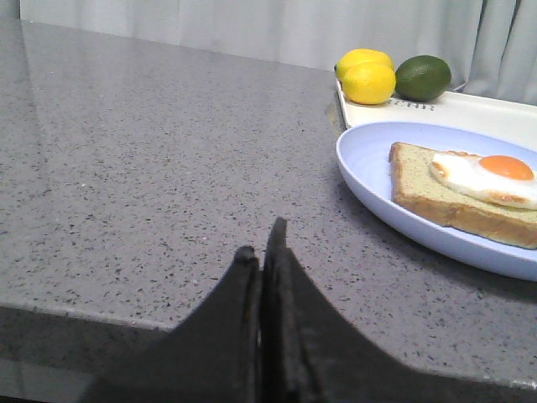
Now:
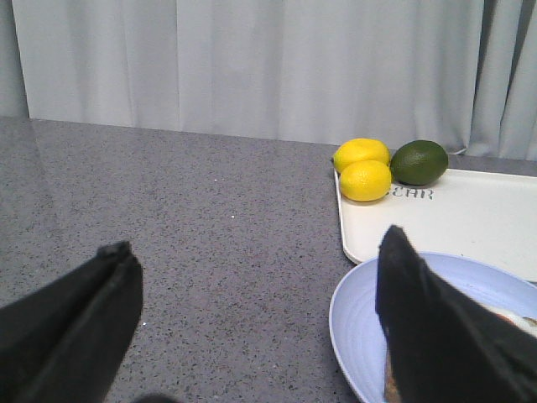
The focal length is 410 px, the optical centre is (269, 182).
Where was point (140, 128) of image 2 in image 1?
[136, 38]
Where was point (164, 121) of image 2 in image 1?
[161, 33]
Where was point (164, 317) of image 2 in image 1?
[160, 150]
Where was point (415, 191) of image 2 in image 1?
[417, 104]
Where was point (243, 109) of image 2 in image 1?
[245, 26]
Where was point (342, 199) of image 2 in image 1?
[344, 102]
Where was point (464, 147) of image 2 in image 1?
[464, 81]
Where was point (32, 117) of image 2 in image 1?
[22, 18]
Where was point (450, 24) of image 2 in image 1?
out of view
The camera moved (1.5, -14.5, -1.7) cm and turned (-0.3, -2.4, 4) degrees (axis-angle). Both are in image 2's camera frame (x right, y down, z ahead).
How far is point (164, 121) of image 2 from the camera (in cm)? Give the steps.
Match in image 1: (161, 33)
Lens distortion: small
Without the rotation = (161, 33) rotated by (0.3, 2.4, -4) degrees = (169, 39)
Parallax in y = 39 − 121 = -82 px
Pixels from centre = 39 − 182 = -143 px
Depth = (focal length × move down − pixels from centre × move ahead) / parallax = (410 × (-14.5) − (-143) × (-1.7)) / (-82) = (-5945 − 243.1) / (-82) = -6188.1 / (-82) = 75.5 cm
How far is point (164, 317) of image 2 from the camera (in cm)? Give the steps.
Match in image 1: (160, 150)
Lens distortion: small
Without the rotation = (160, 150) rotated by (0.3, 2.4, -4) degrees = (176, 155)
Parallax in y = 155 − 317 = -162 px
Pixels from centre = 155 − 182 = -27 px
Depth = (focal length × move down − pixels from centre × move ahead) / parallax = (410 × (-14.5) − (-27) × (-1.7)) / (-162) = (-5945 − 45.9) / (-162) = -5990.9 / (-162) = 37.0 cm
